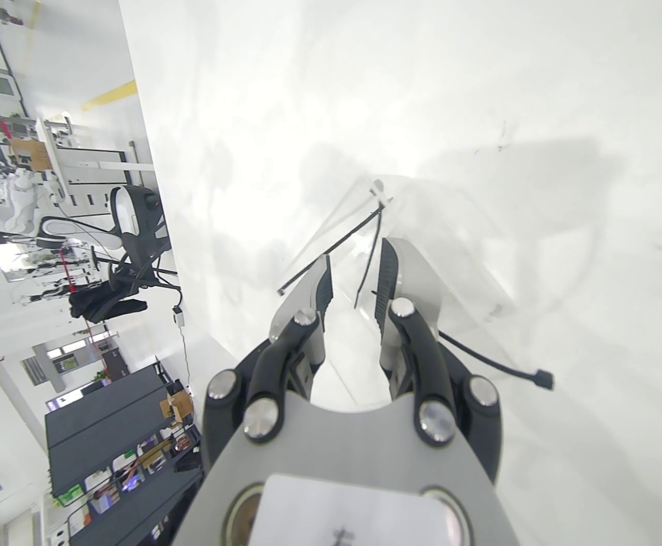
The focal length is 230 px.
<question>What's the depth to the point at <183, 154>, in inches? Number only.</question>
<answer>11.6</answer>
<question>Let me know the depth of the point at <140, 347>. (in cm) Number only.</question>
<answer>428.3</answer>
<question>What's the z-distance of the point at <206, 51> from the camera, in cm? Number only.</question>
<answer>21.3</answer>
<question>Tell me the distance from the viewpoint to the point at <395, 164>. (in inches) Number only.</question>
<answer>5.1</answer>
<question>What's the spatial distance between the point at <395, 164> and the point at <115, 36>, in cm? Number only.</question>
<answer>338.8</answer>
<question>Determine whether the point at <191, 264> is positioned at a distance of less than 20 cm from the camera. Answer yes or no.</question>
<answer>no</answer>
